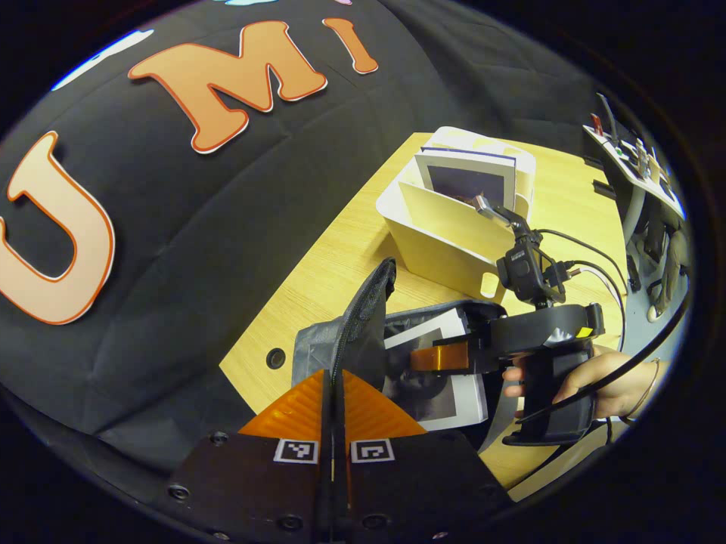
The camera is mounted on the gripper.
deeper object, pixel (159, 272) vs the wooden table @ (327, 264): wooden table @ (327, 264)
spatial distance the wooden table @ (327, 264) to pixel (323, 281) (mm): 55
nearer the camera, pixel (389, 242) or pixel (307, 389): pixel (307, 389)
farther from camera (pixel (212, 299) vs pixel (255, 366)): pixel (255, 366)
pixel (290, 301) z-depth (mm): 560
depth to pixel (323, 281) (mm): 566
